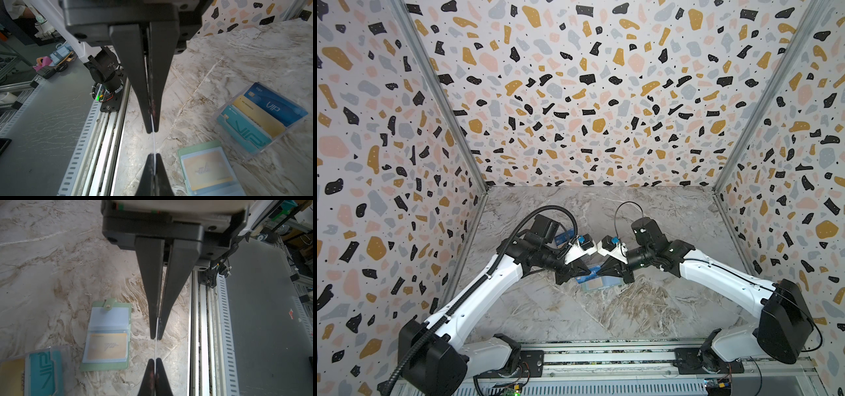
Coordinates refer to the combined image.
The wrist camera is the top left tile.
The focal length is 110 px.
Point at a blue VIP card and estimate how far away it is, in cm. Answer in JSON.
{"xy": [274, 103], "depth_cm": 22.8}
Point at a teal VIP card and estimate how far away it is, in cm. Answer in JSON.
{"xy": [243, 131], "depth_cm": 23.8}
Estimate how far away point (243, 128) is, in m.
0.237
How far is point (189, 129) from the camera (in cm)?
29.7
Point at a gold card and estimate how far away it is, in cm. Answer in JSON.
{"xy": [259, 115], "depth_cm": 23.1}
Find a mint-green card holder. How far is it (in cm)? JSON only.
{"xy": [182, 150], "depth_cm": 26.6}
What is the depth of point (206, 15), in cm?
51.4
